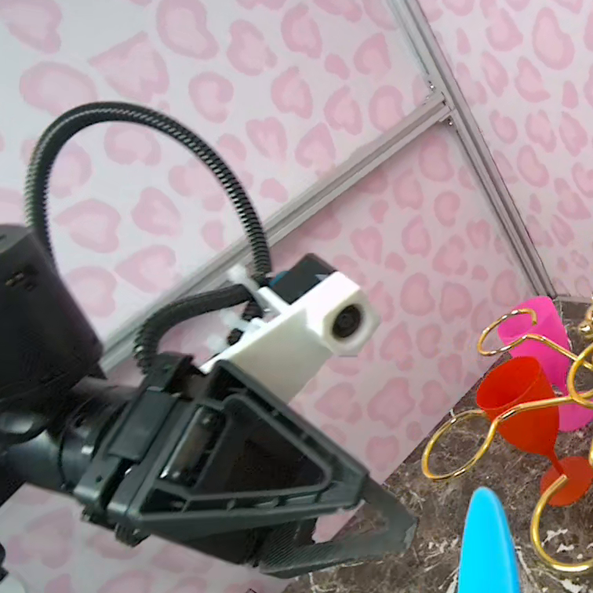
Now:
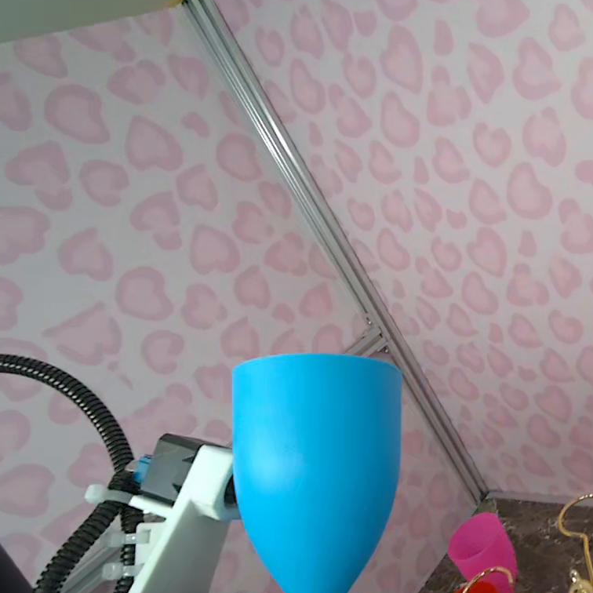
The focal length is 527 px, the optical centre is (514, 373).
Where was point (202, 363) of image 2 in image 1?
[253, 115]
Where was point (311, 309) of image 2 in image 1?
[367, 64]
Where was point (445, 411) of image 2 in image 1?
[514, 201]
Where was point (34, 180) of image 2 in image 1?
out of view
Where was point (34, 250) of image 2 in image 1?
out of view
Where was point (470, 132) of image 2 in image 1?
out of view
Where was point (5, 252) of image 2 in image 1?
out of view
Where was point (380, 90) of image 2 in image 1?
out of view
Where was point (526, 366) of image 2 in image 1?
out of view
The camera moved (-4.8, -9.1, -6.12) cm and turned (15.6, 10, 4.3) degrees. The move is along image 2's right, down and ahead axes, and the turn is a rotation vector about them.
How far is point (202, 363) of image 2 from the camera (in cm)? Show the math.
In image 1: (253, 115)
Lens distortion: small, but non-square pixels can throw off triangulation
Depth by eye ≈ 78.9 cm
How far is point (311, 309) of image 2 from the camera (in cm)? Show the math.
In image 1: (367, 64)
Lens distortion: small, but non-square pixels can throw off triangulation
Depth by eye ≈ 92.0 cm
